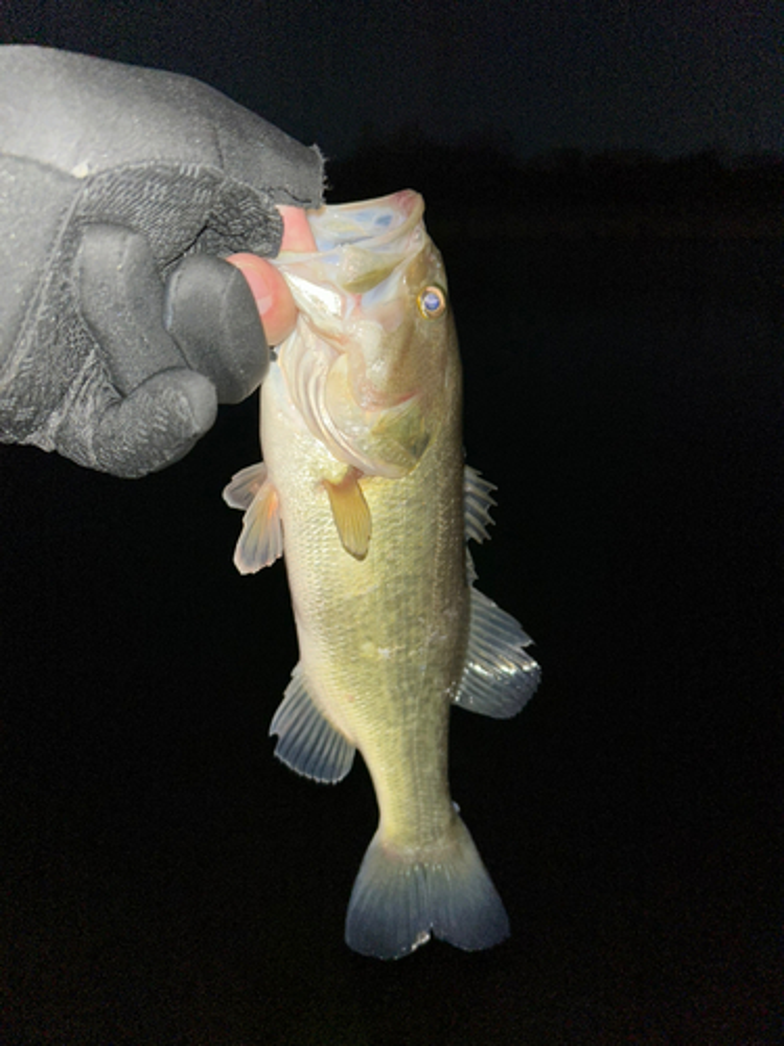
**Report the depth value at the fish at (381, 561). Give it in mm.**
roughly 319 mm

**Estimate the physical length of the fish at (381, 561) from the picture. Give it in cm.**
roughly 28.0 cm

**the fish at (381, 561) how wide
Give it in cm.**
roughly 8.5 cm

